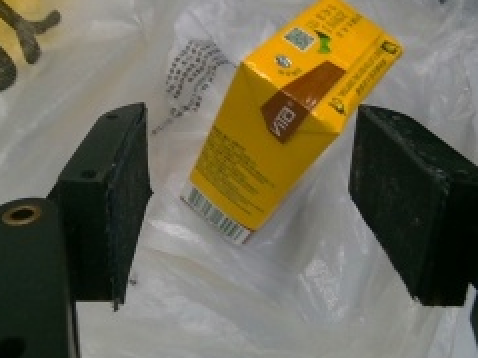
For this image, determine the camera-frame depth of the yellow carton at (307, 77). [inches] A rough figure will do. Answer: 6in
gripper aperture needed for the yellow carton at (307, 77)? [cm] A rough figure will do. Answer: 4cm
